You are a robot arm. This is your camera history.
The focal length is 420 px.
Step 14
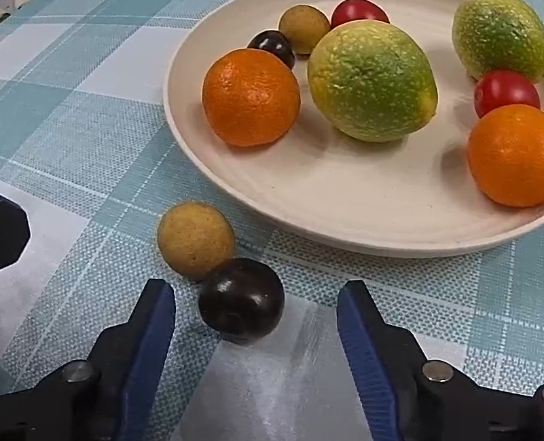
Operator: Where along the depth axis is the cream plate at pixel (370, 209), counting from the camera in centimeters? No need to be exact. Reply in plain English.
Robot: Along the camera's viewing axis, the cream plate at pixel (370, 209) is 15 cm out.
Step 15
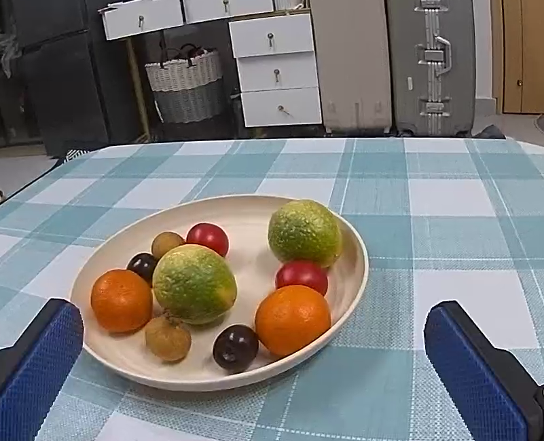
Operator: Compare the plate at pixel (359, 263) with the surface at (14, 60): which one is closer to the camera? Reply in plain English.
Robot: Looking at the plate at pixel (359, 263) and the surface at (14, 60), what sits nearer the lens is the plate at pixel (359, 263).
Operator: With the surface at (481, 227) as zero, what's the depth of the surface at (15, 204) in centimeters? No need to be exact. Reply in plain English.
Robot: Behind the surface at (481, 227), at a greater camera distance, sits the surface at (15, 204), by 16 cm.
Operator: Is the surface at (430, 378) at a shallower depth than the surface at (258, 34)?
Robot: yes
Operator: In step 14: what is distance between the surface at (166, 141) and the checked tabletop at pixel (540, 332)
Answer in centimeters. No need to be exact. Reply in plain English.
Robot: Straight-line distance, the surface at (166, 141) to the checked tabletop at pixel (540, 332): 18 cm.
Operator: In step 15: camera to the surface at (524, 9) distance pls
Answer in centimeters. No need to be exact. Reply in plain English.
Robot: Along the camera's viewing axis, the surface at (524, 9) is 165 cm out.
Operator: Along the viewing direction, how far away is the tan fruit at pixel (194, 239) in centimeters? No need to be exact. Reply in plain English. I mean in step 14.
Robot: The estimated depth of the tan fruit at pixel (194, 239) from the camera is 13 cm.
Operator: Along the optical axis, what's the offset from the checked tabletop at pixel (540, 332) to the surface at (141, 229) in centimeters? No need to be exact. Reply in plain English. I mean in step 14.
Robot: Relative to the checked tabletop at pixel (540, 332), the surface at (141, 229) is further back by 4 cm.
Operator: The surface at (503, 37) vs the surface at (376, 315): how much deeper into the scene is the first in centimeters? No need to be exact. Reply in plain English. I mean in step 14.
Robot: The surface at (503, 37) is more remote from the camera than the surface at (376, 315) by 6 cm.
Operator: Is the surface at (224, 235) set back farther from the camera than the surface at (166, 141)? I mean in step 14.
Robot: no
